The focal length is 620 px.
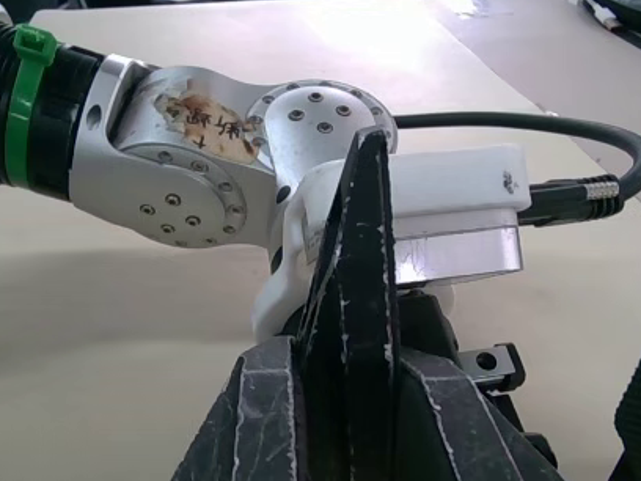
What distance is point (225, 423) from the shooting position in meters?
0.068

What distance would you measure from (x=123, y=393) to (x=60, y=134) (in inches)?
3.77

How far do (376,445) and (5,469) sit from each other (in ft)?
0.534

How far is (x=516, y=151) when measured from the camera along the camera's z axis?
5.02 inches

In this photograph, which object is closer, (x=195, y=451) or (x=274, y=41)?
(x=195, y=451)

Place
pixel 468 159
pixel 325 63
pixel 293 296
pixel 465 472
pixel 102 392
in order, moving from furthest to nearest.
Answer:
pixel 325 63
pixel 102 392
pixel 293 296
pixel 468 159
pixel 465 472

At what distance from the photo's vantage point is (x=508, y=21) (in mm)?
624

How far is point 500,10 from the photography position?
65.5cm

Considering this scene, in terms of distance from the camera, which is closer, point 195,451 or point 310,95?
point 195,451

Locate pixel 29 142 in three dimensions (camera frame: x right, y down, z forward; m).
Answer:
(-0.104, -0.035, 0.221)

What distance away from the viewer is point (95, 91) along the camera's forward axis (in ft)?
0.735

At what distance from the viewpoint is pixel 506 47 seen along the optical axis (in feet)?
1.823

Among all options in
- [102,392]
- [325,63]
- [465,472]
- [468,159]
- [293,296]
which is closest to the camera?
[465,472]

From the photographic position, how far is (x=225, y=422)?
68 mm

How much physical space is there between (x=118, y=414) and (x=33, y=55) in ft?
0.423

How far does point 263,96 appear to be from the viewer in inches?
9.39

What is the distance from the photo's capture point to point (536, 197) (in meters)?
0.137

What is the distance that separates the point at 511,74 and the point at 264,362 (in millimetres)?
476

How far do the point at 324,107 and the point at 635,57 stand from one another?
422 millimetres

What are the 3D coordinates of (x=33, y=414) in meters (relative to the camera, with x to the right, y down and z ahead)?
(-0.101, 0.061, 0.211)

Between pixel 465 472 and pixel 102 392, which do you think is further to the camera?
pixel 102 392

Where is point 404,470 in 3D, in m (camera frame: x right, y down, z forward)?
(0.011, 0.029, 0.077)

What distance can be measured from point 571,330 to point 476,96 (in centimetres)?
25.5
